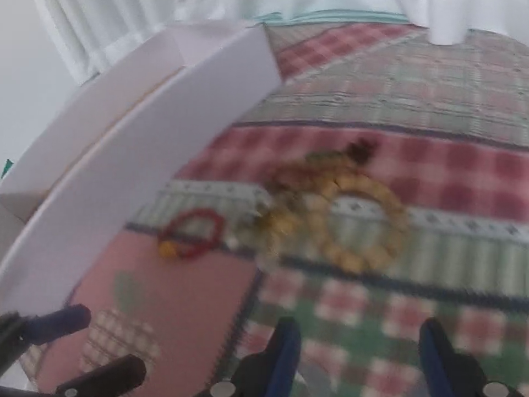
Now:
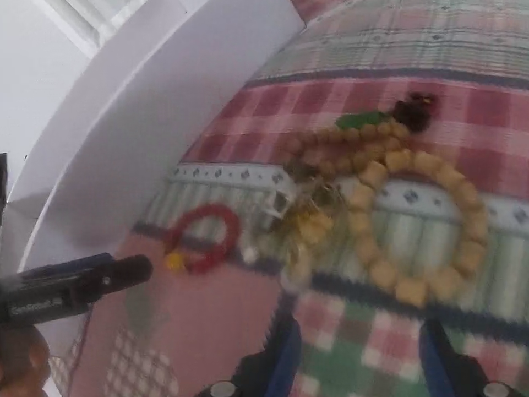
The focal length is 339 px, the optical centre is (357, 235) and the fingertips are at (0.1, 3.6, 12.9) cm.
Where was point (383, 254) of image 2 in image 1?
[333, 241]
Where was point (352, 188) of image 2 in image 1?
[313, 199]
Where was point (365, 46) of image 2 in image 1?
[329, 104]
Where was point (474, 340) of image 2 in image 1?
[398, 296]
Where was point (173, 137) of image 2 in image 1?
[167, 159]
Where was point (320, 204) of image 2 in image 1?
[289, 209]
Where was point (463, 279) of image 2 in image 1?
[390, 256]
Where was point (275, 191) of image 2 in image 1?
[255, 201]
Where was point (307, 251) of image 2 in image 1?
[279, 239]
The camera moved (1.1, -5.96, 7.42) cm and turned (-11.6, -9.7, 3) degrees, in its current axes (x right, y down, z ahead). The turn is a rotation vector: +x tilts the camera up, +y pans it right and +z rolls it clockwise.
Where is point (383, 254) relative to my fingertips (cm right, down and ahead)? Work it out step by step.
Match in image 1: (333, 241)
Lens distortion: small
With the camera's turn undone = (333, 241) rotated by (11.6, 9.7, -3) degrees = (389, 171)
Disparity in y = 171 - 254 = -83 px
Pixels from centre = 171 - 235 = -64 px
Depth = (focal length × move down - pixels from centre × move ahead) / disparity = (339 × (-5.96) - (-64) × 7.42) / (-83) = (-2020.44 - (-474.88)) / (-83) = -1545.56 / (-83) = 18.6 cm
Right of the camera = (x - centre x) × depth / focal length = (383 - 357) × 18.6 / 339 = 1.4 cm
Down from the camera = (y - centre y) × depth / focal length = (254 - 235) × 18.6 / 339 = 1.0 cm
Offset = (right, down, depth) - fingertips = (1.4, 1.0, 18.6) - (0.1, 3.6, 12.9) = (1.3, -2.6, 5.7) cm
Between the fingers? no
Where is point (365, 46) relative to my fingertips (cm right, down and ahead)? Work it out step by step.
Match in image 1: (329, 104)
Lens distortion: too large to triangulate
Estimated depth ≈ 26.4 cm
Right of the camera ≈ 0.7 cm
Down from the camera ≈ -16.6 cm
Offset = (right, down, depth) - fingertips = (0.7, -16.6, 26.4) - (0.1, 3.6, 12.9) = (0.6, -20.2, 13.5) cm
Between the fingers? no
